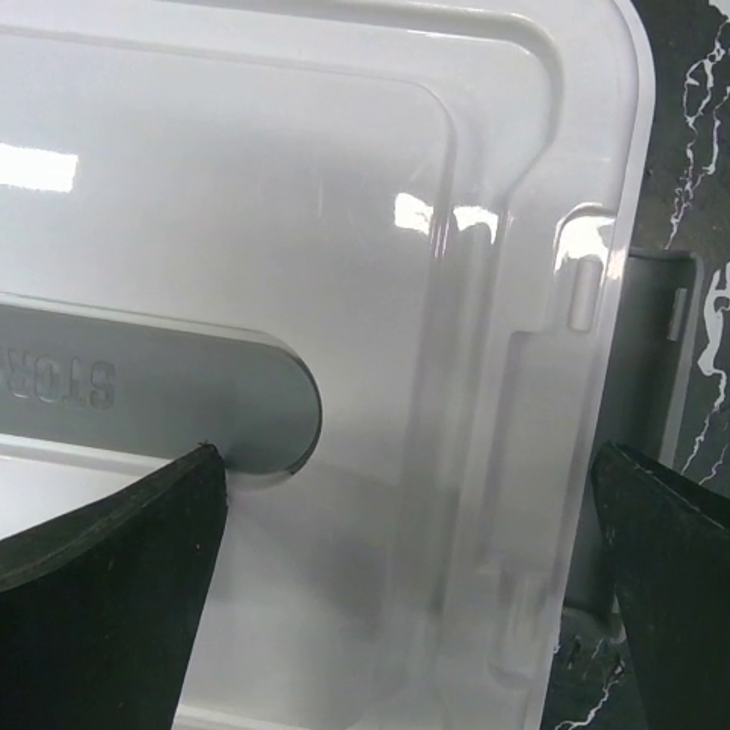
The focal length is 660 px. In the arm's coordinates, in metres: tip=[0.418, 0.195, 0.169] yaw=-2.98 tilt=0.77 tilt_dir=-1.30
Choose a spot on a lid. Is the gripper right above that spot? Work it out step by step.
Lid: at (171, 224)
Going straight down, the gripper lands at: (389, 443)
Offset right in the picture ≈ -0.051 m
Offset up in the picture ≈ 0.052 m
Picture right, in the arm's axes = (cos(yaw), sin(yaw)) = (cos(-2.98), sin(-2.98)) = (-0.987, -0.161)
Picture up, in the arm's axes = (-sin(yaw), cos(yaw)) = (0.161, -0.987)
Move = offset right * picture right + offset up * picture up = -0.051 * (-0.987, -0.161) + 0.052 * (0.161, -0.987) = (0.059, -0.043) m
Target = tip + move = (0.418, 0.195) + (0.059, -0.043) = (0.477, 0.152) m
Length of the move = sqrt(0.059^2 + (-0.043)^2) = 0.073 m
Lined up (within 0.02 m)? 0.073 >= 0.02, so no
